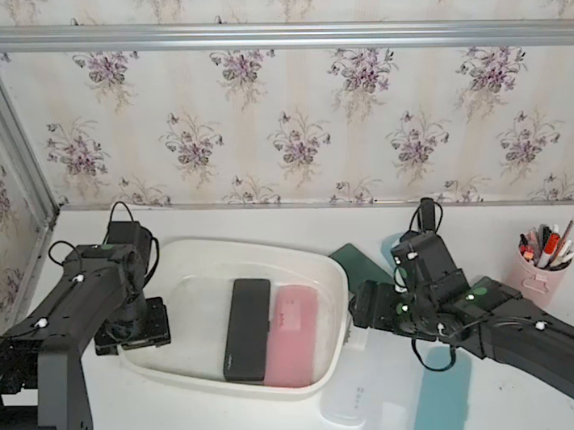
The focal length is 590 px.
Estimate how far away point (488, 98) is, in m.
1.097
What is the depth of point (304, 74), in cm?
105.2
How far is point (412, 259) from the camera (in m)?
0.692
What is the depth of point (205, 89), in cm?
106.0
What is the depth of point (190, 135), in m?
1.146
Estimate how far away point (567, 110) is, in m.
1.111
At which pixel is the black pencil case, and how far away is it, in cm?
(248, 327), 101.6 cm
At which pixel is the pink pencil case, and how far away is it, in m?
(292, 319), 1.038 m
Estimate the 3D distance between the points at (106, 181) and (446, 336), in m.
0.833
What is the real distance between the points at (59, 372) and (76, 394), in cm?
2.8
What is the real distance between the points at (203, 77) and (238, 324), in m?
0.442
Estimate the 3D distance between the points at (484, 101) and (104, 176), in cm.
76.4
